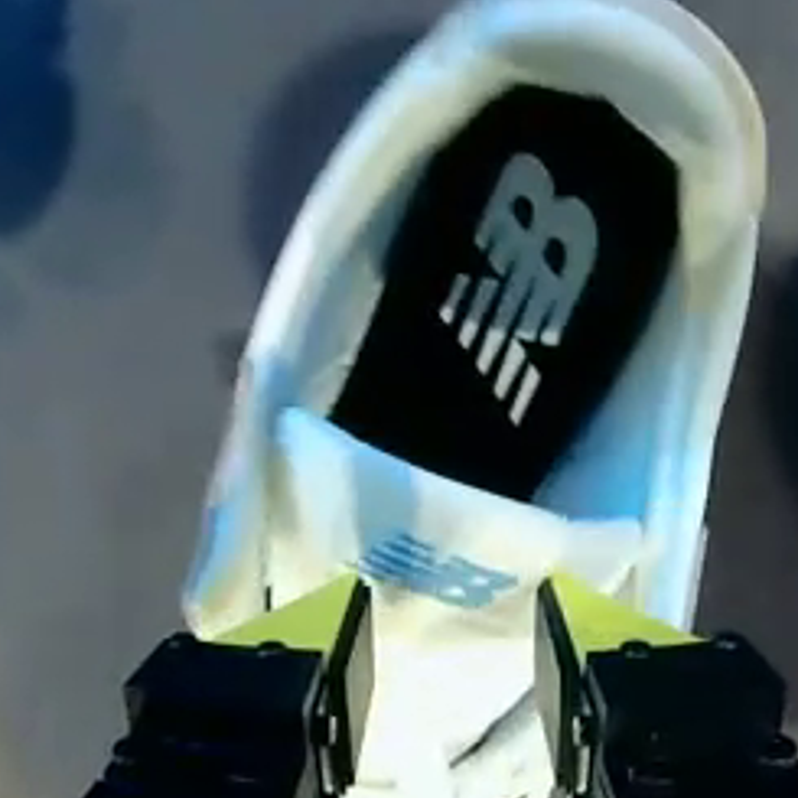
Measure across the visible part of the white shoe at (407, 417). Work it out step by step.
Physical size ≈ 9.0 cm
Opposite edges: (238, 376), (706, 491)
Size in pixels = √((706 − 238)² + (491 − 376)²) = 482 px
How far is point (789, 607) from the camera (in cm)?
21.1
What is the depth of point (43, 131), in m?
0.207
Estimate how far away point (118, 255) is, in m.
0.210
